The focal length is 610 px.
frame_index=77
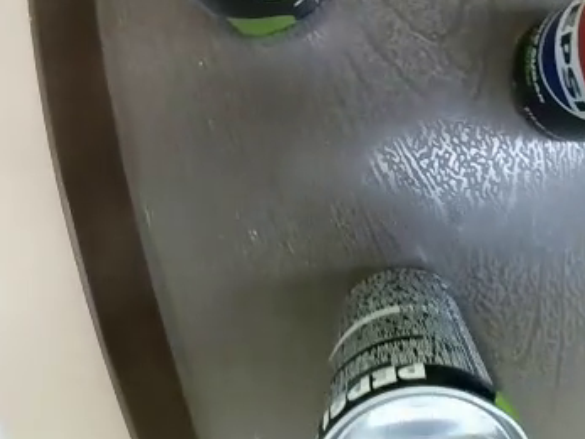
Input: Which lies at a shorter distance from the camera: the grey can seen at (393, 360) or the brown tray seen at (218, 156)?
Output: grey can
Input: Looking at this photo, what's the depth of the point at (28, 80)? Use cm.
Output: 24.7
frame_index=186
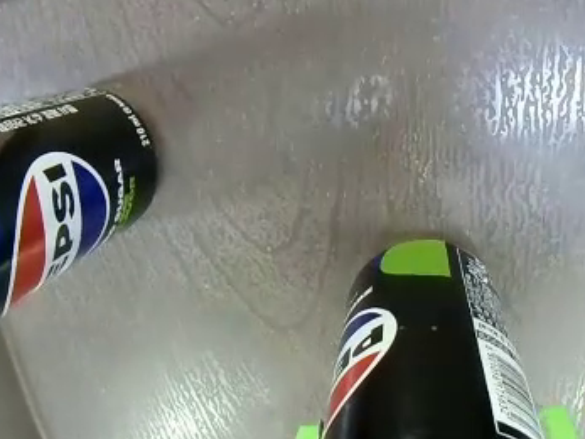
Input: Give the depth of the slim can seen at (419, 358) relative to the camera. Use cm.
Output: 12.5
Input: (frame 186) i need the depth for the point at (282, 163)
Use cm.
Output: 20.2
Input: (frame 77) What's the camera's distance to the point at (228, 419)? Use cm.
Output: 25.8
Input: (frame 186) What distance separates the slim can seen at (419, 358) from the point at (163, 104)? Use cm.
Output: 12.6
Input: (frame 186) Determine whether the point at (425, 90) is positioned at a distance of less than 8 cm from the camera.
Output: no
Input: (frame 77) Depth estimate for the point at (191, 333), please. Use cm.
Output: 25.4
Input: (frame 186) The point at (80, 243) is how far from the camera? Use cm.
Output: 16.0
